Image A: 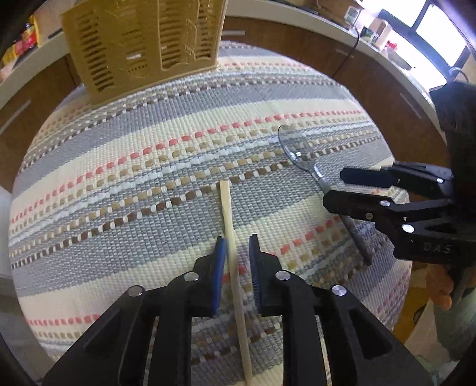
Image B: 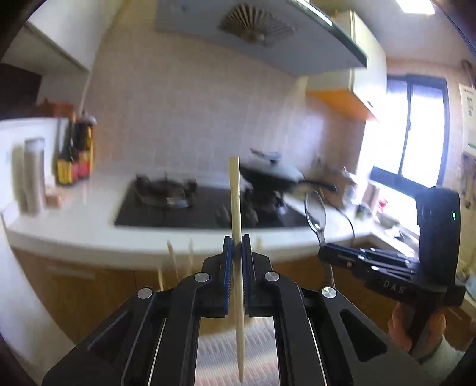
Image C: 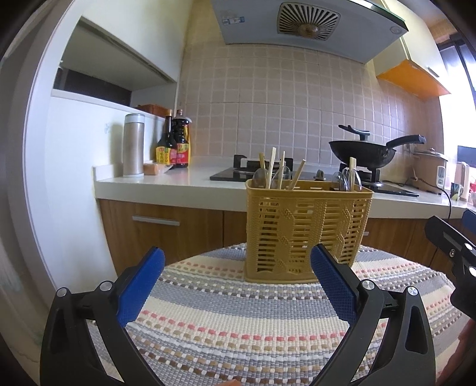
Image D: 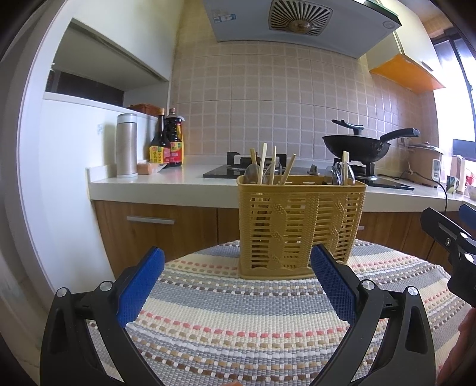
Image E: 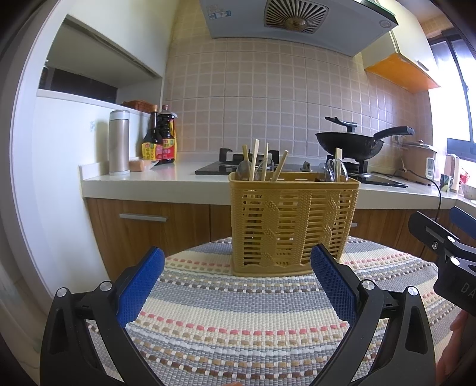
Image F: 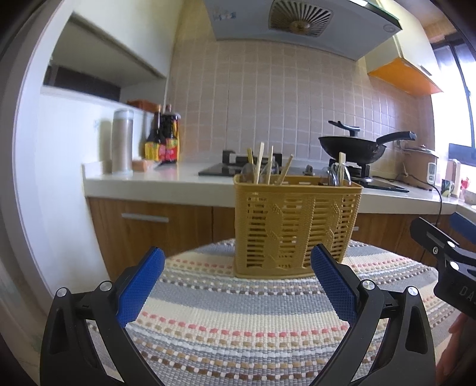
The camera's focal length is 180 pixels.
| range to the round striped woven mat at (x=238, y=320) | 18.1 cm |
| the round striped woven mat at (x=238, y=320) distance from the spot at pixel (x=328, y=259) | 15.7 cm |
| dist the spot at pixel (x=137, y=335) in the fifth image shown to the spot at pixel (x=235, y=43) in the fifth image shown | 122.7 cm |
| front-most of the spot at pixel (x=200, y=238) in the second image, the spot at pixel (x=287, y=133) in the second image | the spot at pixel (x=200, y=238) in the second image |
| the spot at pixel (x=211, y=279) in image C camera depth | 26.4 cm |
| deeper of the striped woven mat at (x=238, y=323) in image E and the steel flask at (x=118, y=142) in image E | the steel flask |
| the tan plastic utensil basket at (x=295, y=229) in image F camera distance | 23.1 cm |
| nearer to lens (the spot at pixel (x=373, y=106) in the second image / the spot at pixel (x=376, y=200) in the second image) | the spot at pixel (x=373, y=106) in the second image |
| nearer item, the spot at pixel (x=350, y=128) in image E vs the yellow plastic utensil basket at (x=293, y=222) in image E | the yellow plastic utensil basket at (x=293, y=222) in image E |
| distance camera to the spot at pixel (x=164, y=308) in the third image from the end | 19.3 cm |
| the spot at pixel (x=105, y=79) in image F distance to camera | 66.4 cm |
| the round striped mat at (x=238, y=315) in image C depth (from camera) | 19.6 cm |
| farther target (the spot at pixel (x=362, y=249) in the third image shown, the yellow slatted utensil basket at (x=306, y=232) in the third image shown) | the spot at pixel (x=362, y=249) in the third image shown |
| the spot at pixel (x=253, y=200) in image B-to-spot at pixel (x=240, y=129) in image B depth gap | 16.1 cm |
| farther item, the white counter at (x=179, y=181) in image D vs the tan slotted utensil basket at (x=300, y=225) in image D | the white counter |
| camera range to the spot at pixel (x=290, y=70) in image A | 25.0 cm |
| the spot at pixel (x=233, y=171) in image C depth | 63.6 cm |
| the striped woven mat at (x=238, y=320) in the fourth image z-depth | 18.1 cm |
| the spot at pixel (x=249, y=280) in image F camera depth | 25.3 cm |
